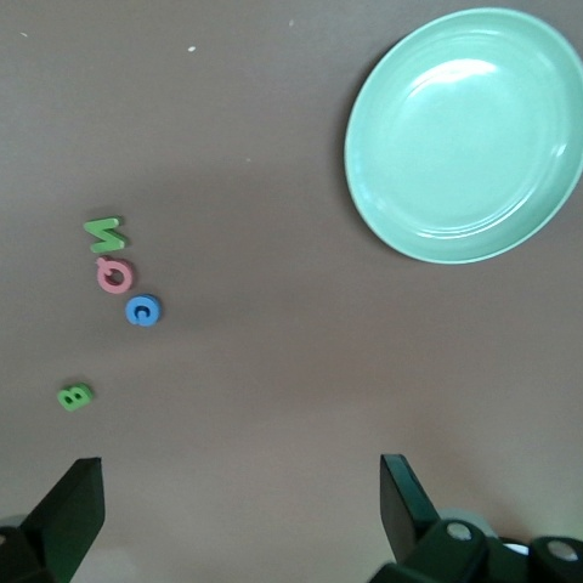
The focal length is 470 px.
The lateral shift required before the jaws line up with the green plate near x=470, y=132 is 18 cm right.
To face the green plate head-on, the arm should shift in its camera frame up.
